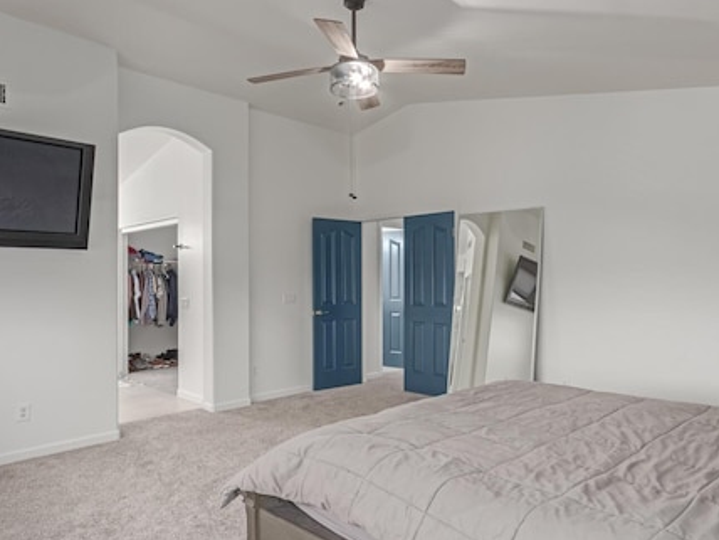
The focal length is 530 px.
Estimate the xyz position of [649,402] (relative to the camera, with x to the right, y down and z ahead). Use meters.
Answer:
(1.43, 0.66, 2.75)

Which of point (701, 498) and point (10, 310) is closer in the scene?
point (701, 498)

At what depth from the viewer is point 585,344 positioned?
4.60m

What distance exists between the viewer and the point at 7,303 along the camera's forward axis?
11.3 feet

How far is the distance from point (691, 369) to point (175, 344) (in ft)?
21.2

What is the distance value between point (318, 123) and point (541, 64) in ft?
8.64

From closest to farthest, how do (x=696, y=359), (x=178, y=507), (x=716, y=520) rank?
(x=716, y=520) → (x=178, y=507) → (x=696, y=359)

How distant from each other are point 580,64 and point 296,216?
3.02 m

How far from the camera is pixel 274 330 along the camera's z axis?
18.2ft

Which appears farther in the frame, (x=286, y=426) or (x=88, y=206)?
(x=286, y=426)

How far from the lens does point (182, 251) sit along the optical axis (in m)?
5.48

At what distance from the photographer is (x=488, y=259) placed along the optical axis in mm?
5132

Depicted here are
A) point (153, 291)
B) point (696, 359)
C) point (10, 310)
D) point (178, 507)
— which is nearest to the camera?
point (178, 507)

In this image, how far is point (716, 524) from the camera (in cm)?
136

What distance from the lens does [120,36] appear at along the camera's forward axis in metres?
3.77

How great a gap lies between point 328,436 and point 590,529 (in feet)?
3.01

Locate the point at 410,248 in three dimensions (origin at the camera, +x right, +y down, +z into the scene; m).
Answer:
(0.53, -0.23, 5.79)

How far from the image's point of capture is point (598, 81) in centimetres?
427

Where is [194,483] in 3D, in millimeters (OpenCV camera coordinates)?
(-1016, 1307, 3160)

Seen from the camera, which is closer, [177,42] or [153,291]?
[177,42]

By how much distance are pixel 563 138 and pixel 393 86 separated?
1.58 m

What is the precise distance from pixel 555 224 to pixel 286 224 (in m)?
2.62

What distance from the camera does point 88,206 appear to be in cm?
371
